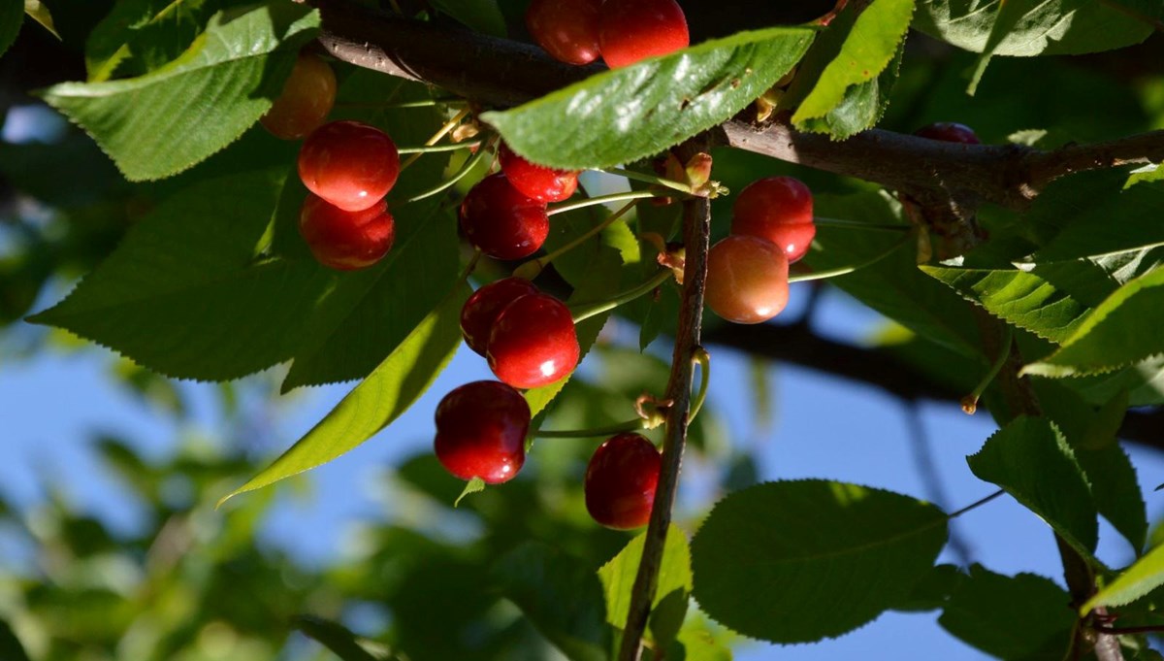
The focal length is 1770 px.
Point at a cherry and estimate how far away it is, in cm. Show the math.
Pixel: (349, 164)
Edges: (299, 156), (400, 173)
Span in the image = √((400 - 299)² + (173 - 156)²) = 102 px
Physical span ≈ 2.2 cm
Distance = focal length × physical span / span in the image = 1770 × 2.2 / 102 = 38.2 cm
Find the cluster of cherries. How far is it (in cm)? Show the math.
Pixel: (760, 250)
Edges: (728, 320), (792, 177)
Span in the image = √((792 - 728)² + (320 - 177)²) = 157 px
Physical span ≈ 3.5 cm
Distance = focal length × physical span / span in the image = 1770 × 3.5 / 157 = 39.5 cm
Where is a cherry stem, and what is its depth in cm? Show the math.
Pixel: (849, 268)
Edges: (790, 281), (912, 236)
Span in the image = √((912 - 790)² + (281 - 236)²) = 130 px
Physical span ≈ 3.0 cm
Distance = focal length × physical span / span in the image = 1770 × 3.0 / 130 = 40.8 cm
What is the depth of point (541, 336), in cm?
37.2
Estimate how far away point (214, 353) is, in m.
0.424
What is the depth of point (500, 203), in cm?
39.4
